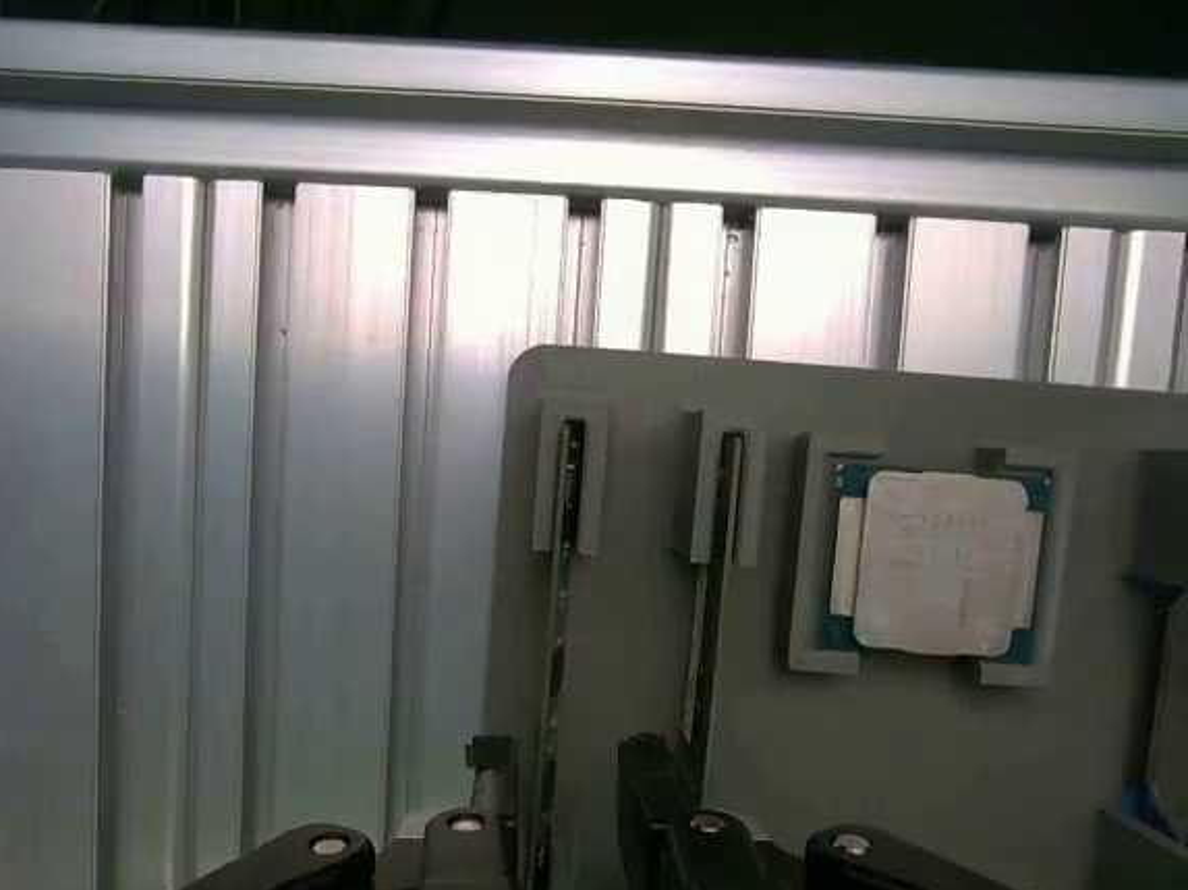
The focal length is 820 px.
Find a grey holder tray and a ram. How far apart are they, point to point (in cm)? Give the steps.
Grey holder tray: pixel (855, 787), depth ~ 20.3 cm
Ram: pixel (562, 602), depth ~ 19.2 cm
Difference across the image ~ 8.8 cm
Depth difference = 20.3 - 19.2 = 1.1 cm
Distance = sqrt(difference across the image**2 + depth difference**2) = sqrt(8.8**2 + 1.1**2) = 8.9 cm
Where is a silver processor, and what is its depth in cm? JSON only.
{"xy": [938, 565], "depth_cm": 18.6}
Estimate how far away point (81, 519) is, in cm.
20.9
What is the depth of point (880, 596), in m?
0.19
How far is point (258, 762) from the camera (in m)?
0.21
